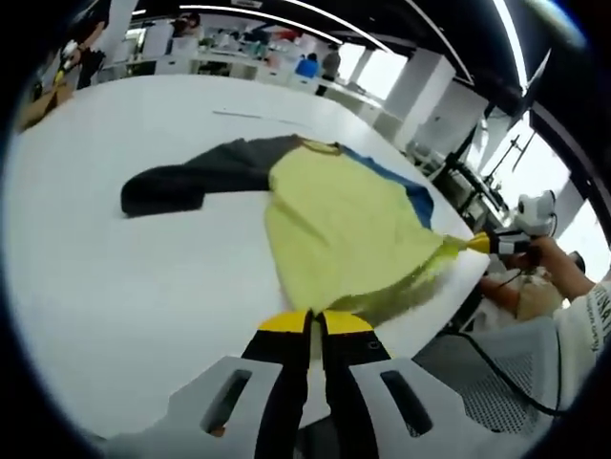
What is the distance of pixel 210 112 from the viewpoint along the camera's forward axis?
0.39 meters

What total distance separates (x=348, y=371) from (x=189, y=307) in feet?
0.46

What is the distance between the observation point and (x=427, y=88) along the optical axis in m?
3.05

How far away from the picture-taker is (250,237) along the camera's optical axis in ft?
0.69

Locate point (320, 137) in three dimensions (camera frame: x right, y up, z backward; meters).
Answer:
(0.017, 0.232, -0.501)

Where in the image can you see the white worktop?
(115, 277)

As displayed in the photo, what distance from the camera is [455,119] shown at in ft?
11.30

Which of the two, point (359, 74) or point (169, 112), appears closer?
point (169, 112)

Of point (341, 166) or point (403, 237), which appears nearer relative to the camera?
point (403, 237)

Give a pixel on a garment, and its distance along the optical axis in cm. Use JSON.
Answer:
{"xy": [339, 225], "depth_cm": 27.0}

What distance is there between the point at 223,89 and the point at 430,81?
4.42 meters

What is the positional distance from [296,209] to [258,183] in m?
0.07

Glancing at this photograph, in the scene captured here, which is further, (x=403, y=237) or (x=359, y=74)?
(x=359, y=74)

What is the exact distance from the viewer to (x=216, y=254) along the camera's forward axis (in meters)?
0.18

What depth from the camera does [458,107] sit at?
3.31 metres

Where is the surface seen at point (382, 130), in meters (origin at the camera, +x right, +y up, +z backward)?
(1.484, 2.044, -3.873)

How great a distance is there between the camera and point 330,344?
0.252 feet

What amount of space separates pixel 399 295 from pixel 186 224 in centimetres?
26.5

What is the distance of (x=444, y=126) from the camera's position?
3.71m
